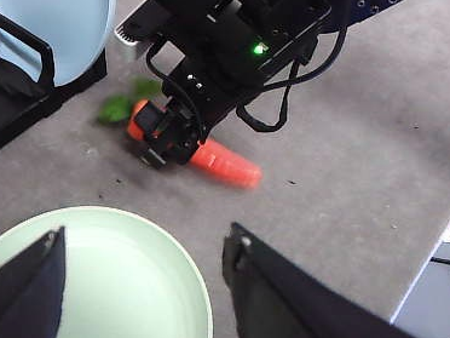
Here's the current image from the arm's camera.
Q1. The green plate seen at (x=113, y=313): how far in front of the fingers, along the direction the hand points (mm)?
A1. 239 mm

Q2. Robot, how far are your fingertips from the carrot seen at (x=220, y=165) (mm)?
A2. 391 mm

Q3. How far does the green plate seen at (x=113, y=313) sit to either side of the jaws (mm)?
A3. left 26 mm

Q4. Please tell me how far I should go up or down in the gripper's own frame to center on the green plate seen at (x=113, y=313). (in mm)
A4. down 213 mm

